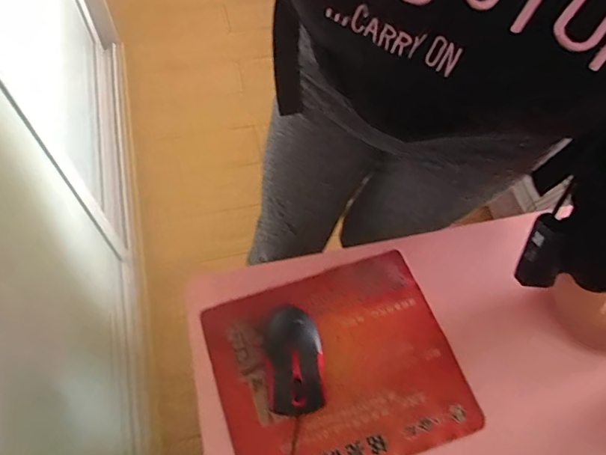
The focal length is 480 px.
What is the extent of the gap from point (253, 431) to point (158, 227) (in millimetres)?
926

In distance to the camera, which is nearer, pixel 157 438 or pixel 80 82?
pixel 157 438

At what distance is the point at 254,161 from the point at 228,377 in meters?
1.025

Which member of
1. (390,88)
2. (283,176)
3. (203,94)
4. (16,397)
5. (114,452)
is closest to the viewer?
(390,88)

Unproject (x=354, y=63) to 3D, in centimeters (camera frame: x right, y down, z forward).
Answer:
(4.6, -14.3, 42.2)

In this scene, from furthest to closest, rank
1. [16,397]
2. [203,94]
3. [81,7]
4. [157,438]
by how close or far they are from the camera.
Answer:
1. [203,94]
2. [81,7]
3. [157,438]
4. [16,397]

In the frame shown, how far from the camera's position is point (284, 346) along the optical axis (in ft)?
1.542

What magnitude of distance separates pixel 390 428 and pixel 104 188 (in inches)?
39.30

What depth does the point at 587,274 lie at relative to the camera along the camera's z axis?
0.455 meters

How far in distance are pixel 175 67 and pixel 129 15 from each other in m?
0.294

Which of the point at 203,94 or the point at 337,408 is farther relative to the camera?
the point at 203,94

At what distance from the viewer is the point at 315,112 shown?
1.982ft

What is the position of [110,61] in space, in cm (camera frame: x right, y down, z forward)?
(-56.1, -48.2, 140.3)

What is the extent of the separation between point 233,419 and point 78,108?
1.038m

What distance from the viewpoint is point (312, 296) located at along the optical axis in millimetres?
516

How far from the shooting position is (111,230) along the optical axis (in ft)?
3.789

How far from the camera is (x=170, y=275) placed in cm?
123.5

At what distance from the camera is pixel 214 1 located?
1.705 meters

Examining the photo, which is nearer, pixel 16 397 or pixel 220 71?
pixel 16 397

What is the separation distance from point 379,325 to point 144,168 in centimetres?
101.6

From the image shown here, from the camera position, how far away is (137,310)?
1084 millimetres

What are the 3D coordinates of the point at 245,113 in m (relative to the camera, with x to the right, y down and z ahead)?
(-0.179, -0.353, 1.490)

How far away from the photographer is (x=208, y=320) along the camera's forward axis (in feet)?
1.646
